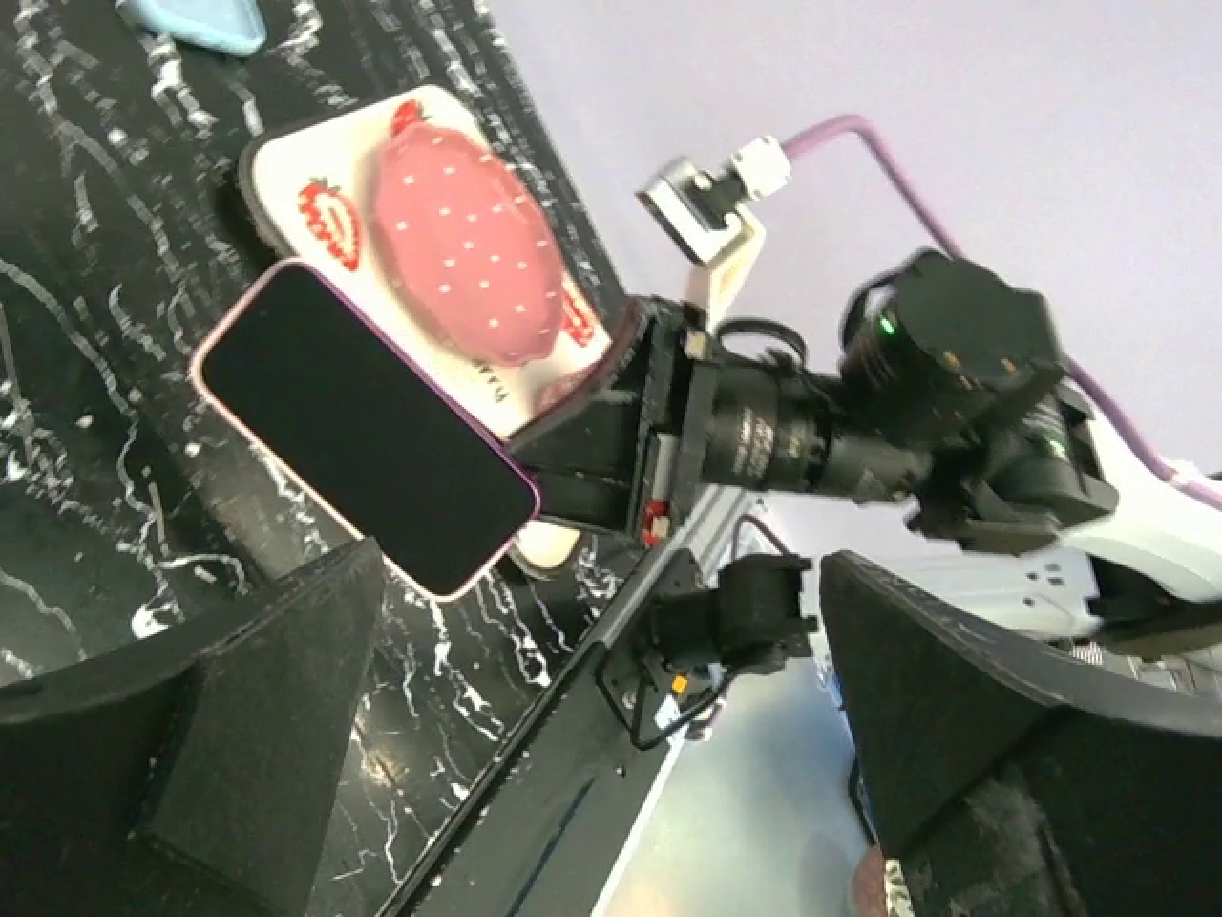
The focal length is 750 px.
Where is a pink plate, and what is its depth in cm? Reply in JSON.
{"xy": [464, 239], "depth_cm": 57.7}
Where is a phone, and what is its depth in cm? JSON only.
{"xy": [294, 367], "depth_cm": 30.0}
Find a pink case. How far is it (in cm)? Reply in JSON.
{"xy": [231, 415], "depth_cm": 30.3}
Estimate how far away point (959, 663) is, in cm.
8.8
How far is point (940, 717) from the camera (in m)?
0.093
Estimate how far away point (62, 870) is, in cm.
6.7
